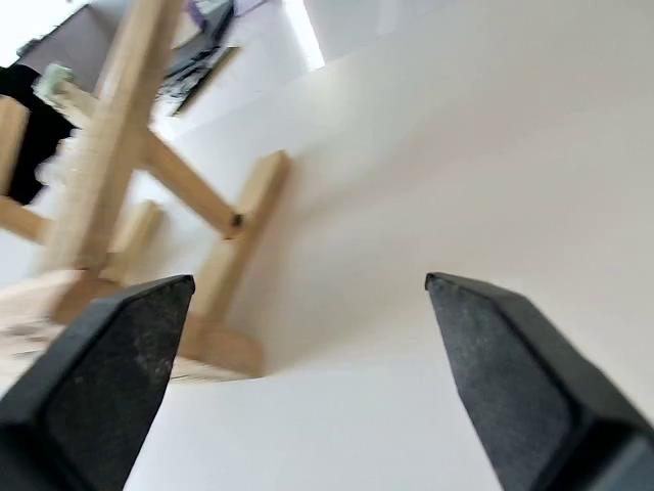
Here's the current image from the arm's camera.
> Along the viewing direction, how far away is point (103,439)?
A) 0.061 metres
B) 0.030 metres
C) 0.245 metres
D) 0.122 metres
A
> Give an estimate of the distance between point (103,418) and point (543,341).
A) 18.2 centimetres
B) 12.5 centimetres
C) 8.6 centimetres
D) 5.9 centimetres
C
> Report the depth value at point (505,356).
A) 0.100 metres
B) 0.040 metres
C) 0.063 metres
C
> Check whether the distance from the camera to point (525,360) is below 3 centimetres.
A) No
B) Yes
A
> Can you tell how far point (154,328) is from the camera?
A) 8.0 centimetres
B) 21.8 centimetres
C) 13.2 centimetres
A
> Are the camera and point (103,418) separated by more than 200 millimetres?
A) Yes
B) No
B
